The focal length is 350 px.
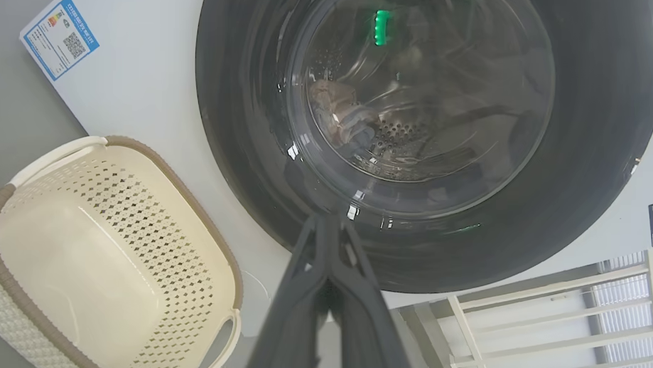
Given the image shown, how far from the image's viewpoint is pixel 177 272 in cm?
55.0

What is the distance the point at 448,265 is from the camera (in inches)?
16.92

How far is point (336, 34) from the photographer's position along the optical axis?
38.8 centimetres

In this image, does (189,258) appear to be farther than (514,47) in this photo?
Yes

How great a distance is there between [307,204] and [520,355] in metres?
1.57

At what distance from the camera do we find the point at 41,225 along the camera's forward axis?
452 millimetres

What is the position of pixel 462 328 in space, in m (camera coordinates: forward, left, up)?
(1.543, -0.620, -0.657)

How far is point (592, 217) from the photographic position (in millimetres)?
369

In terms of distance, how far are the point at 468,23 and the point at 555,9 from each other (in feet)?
0.26

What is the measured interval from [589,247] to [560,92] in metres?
0.22

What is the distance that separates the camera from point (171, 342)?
0.49m

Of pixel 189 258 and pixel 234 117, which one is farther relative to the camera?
pixel 189 258

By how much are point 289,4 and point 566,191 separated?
363mm

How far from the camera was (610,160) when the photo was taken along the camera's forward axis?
1.116 ft

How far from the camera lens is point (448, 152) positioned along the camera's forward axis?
41.6 centimetres

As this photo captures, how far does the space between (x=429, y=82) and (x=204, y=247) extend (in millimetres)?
392

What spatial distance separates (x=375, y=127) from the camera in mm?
428

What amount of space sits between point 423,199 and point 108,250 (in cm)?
46.2

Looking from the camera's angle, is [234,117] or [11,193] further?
[234,117]

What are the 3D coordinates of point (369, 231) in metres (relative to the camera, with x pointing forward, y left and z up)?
(0.449, -0.058, -0.062)

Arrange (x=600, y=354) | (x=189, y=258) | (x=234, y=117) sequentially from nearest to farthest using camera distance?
(x=234, y=117) → (x=189, y=258) → (x=600, y=354)

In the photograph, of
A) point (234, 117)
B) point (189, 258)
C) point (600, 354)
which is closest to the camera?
point (234, 117)

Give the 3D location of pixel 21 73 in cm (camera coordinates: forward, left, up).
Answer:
(48.3, 42.6, 15.4)
